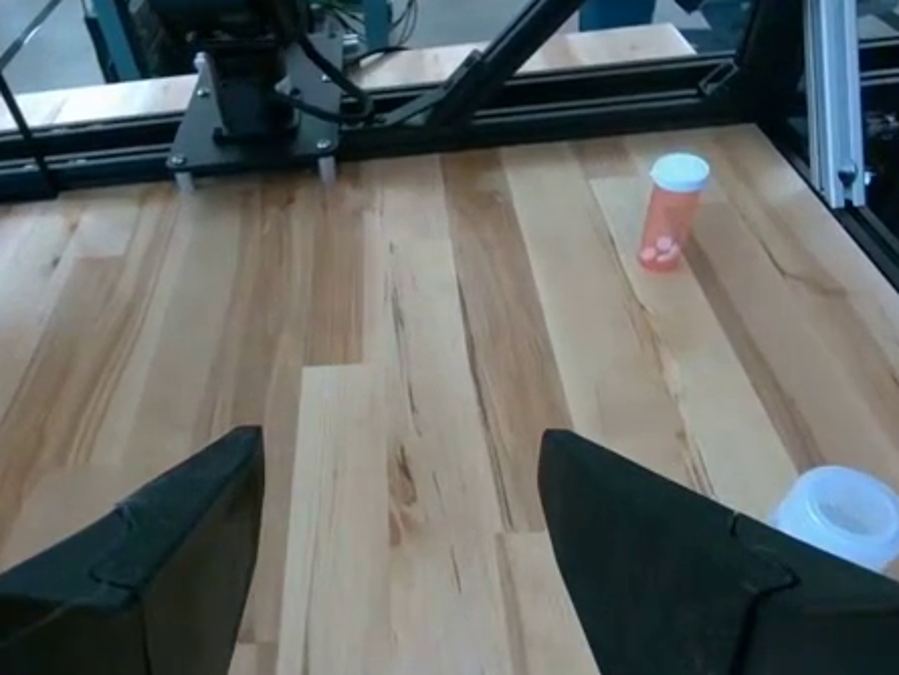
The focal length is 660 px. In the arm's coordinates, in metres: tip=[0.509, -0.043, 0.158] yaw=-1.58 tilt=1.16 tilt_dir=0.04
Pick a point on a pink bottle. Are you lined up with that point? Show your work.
Pink bottle: at (671, 209)
Where the gripper would land if lowered straight down: below the picture
Gap right in the picture ≈ 0.148 m
Gap up in the picture ≈ 0.244 m
Picture right, in the arm's axes = (cos(yaw), sin(yaw)) = (cos(-1.58), sin(-1.58)) = (-0.009, -1.000)
Picture up, in the arm's axes = (-sin(yaw), cos(yaw)) = (1.000, -0.009)
Move = gap right × picture right + gap up × picture up = 0.148 × (-0.009, -1.000) + 0.244 × (1.000, -0.009) = (0.243, -0.150) m
New position = tip + move = (0.509, -0.043) + (0.243, -0.150) = (0.752, -0.193) m
Distance to move = √(0.243² + (-0.150)²) = 0.286 m
Lined up (within 0.02 m)? 0.286 ≥ 0.02, so no
